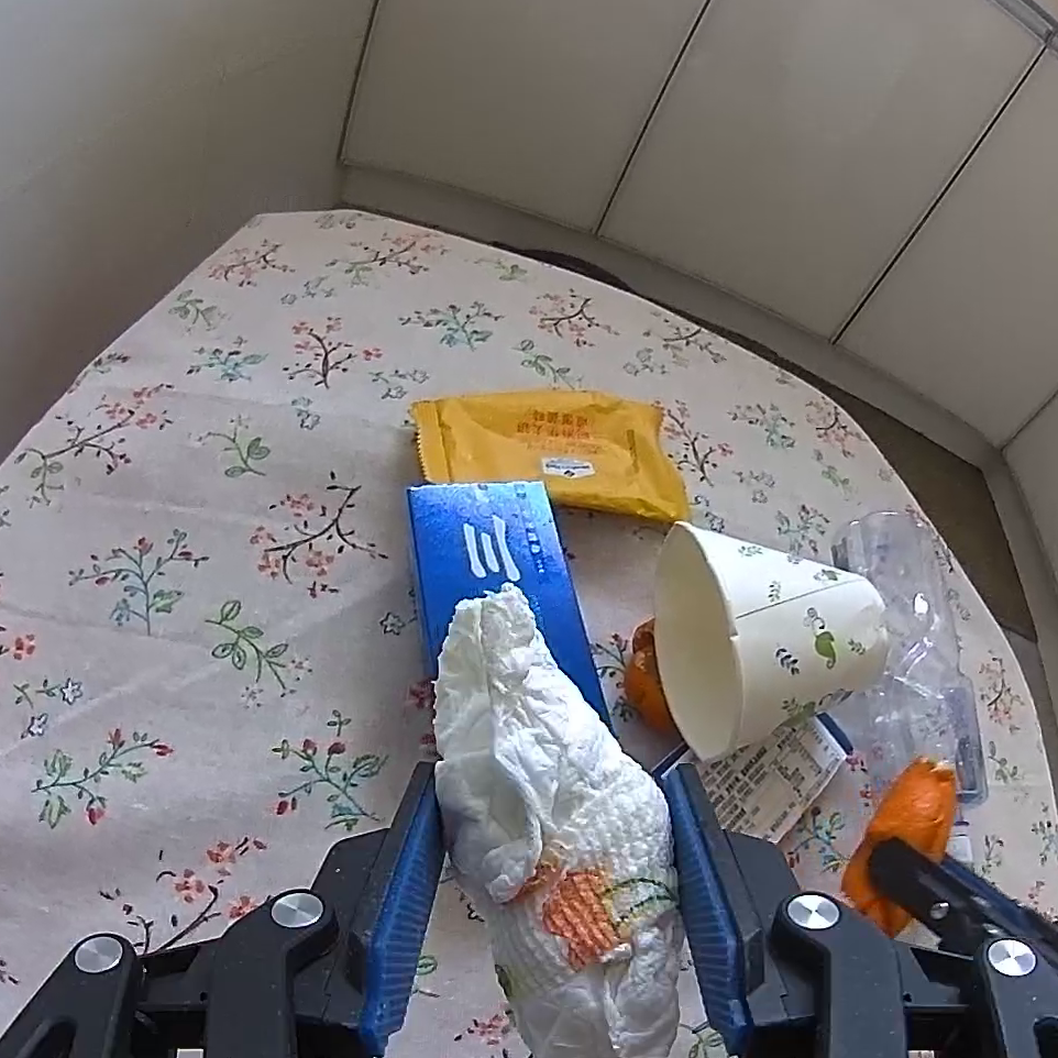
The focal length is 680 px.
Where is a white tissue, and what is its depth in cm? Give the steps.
Location: (532, 771)
Opposite edges: (461, 888), (667, 809)
Size in pixels = sqrt((667 - 461)^2 + (888 - 809)^2) = 221 px
Physical size: about 3.6 cm
Depth = focal length * physical size / size in pixels = 680 * 3.6 / 221 = 11.1 cm
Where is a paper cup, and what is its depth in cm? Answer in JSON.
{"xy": [764, 637], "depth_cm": 22.1}
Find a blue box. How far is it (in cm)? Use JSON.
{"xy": [489, 532], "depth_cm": 24.0}
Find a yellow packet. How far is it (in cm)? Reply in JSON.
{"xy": [593, 448], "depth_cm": 31.0}
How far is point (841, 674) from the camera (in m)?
0.236
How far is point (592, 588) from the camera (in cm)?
29.5
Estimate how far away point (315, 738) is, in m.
0.221
